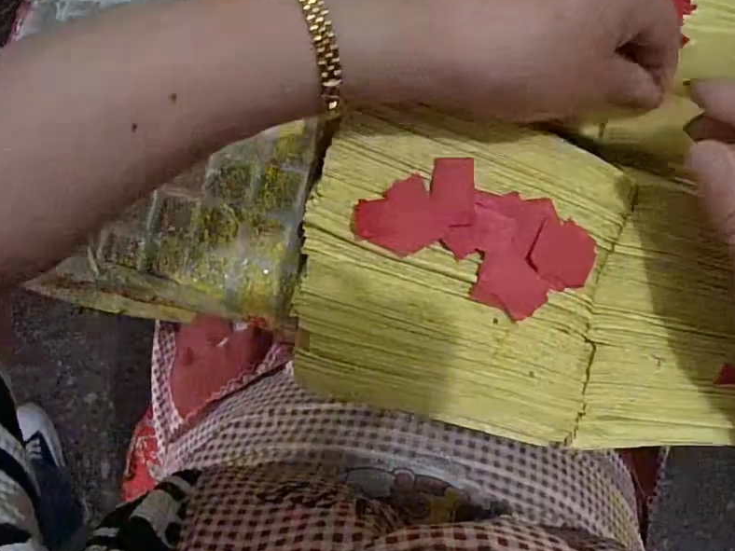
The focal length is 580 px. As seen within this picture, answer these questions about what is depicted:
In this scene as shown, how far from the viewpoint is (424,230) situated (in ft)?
0.654

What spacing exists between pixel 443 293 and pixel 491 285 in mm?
17

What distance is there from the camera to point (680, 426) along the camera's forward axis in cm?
21.4

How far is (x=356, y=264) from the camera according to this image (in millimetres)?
200

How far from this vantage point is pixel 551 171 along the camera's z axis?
203 millimetres

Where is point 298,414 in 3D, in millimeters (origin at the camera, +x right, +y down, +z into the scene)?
(-37, 71, 294)

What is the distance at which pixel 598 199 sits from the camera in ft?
0.672

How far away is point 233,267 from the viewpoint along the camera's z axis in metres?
0.323

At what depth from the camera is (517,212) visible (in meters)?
0.200

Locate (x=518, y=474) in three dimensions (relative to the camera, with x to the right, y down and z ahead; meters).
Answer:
(0.072, 0.097, 0.261)

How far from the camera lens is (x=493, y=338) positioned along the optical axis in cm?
20.5

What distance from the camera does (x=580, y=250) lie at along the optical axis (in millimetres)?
203

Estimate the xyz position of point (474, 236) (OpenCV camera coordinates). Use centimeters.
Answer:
(3.7, -1.4, 20.0)
